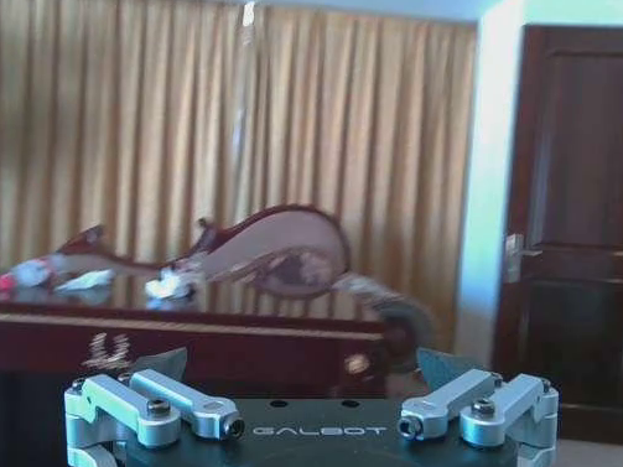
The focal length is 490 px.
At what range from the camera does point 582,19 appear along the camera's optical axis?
2.525m

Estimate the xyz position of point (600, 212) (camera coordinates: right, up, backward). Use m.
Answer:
(1.379, 0.099, -2.406)

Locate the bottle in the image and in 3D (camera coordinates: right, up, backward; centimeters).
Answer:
(22, 275), at (-68.9, -10.1, -111.0)

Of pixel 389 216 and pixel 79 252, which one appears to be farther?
pixel 389 216

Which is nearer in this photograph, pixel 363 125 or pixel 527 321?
pixel 527 321

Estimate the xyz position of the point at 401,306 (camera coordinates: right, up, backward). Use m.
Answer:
(0.341, -0.278, -1.858)

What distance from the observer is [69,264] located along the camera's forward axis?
7.826 feet

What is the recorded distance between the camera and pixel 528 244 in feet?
8.011

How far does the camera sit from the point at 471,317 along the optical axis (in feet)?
9.168

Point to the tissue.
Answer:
(84, 278)

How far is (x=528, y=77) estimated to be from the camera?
7.996 ft

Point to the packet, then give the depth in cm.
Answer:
[170,286], 111.3 cm

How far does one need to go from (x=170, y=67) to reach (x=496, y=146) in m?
2.001

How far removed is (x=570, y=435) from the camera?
94.95 inches

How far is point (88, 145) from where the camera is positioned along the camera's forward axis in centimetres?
298.8

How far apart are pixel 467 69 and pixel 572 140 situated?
1183 millimetres

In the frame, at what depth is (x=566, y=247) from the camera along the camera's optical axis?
2423 mm

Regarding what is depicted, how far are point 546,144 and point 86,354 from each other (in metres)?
2.270

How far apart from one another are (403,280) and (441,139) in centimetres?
99.5
